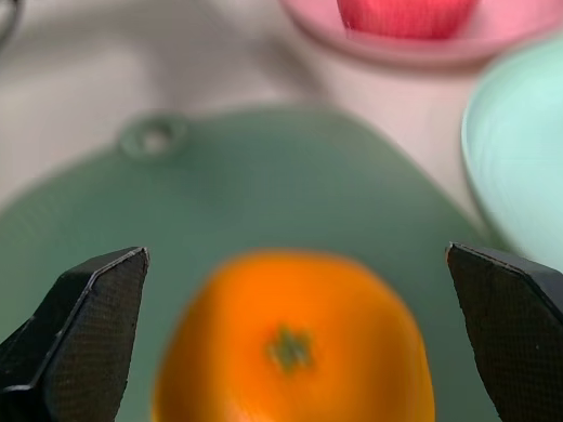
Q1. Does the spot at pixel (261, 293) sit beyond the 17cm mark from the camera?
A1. No.

